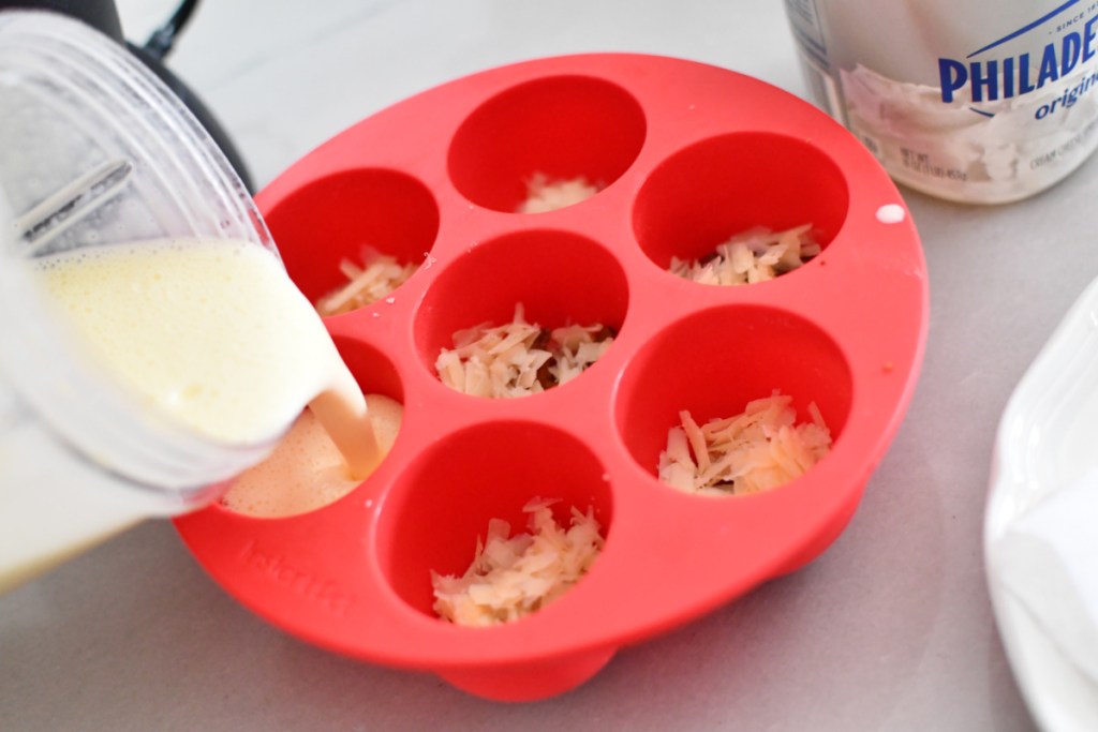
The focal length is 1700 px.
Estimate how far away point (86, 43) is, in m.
0.402
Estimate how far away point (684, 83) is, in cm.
46.6
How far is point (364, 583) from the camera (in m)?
0.393
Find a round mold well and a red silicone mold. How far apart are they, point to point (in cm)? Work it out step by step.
Round mold well: pixel (481, 497), depth ~ 43.2 cm
Red silicone mold: pixel (618, 405), depth ~ 41.6 cm
Gap across the image ~ 4.1 cm
Depth gap = 43.2 - 41.6 = 1.6 cm
Straight-line distance = sqrt(gap across the image**2 + depth gap**2) = sqrt(4.1**2 + 1.6**2) = 4.4 cm
